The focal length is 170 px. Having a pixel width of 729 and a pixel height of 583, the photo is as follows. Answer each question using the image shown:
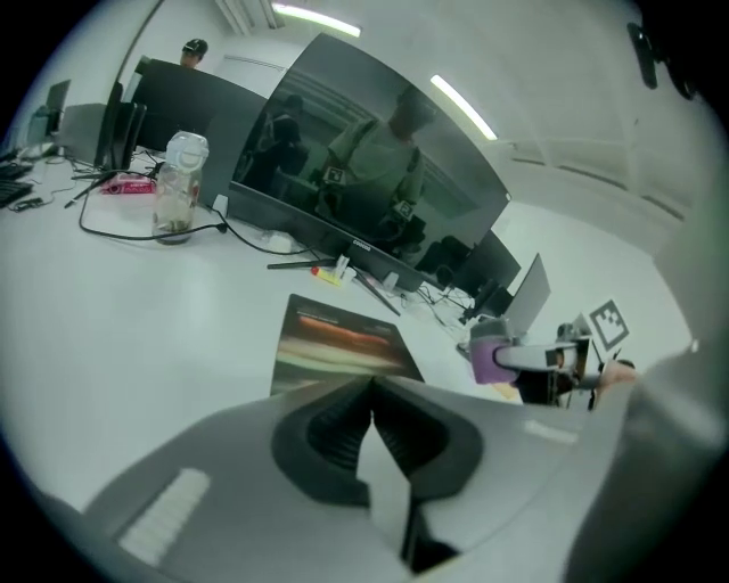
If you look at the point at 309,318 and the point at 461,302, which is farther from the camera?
the point at 461,302

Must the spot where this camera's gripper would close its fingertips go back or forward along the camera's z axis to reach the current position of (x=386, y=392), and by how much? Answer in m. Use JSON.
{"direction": "back", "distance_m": 0.020}

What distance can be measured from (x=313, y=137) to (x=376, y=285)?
0.40 m

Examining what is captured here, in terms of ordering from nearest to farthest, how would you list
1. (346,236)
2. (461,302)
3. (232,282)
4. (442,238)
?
(232,282)
(346,236)
(442,238)
(461,302)

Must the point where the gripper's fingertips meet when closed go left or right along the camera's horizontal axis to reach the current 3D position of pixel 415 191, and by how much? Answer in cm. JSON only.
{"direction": "right", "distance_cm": 9.5}

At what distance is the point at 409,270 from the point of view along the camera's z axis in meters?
0.46

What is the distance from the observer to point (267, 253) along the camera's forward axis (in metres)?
0.35

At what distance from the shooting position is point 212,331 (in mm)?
153

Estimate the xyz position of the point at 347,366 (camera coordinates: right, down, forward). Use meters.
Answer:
(-0.028, 0.103, 0.222)

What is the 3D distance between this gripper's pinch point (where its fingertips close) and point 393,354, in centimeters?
19.7

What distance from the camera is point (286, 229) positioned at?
1.405 ft

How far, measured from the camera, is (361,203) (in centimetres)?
33.6

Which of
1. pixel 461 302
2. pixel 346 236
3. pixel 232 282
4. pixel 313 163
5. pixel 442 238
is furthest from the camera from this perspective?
pixel 461 302

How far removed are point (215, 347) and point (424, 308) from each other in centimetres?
59.2

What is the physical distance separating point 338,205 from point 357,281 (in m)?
0.22

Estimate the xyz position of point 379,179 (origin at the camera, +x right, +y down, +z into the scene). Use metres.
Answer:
(0.023, -0.227, 0.314)

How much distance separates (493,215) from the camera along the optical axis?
414 millimetres

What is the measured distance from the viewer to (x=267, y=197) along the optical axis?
0.29 metres

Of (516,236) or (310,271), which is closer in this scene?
(310,271)

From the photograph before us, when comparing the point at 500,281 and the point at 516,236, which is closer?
the point at 500,281

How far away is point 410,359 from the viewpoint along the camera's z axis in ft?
1.01

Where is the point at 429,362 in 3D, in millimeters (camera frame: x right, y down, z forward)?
(128, 150, 329)

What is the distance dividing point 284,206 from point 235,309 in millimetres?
223

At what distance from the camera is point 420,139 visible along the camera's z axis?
0.28 m

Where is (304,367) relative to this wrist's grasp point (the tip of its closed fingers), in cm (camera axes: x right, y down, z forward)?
(-8.3, 3.8, 7.7)

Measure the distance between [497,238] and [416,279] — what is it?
0.64m

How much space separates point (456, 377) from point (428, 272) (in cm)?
28.4
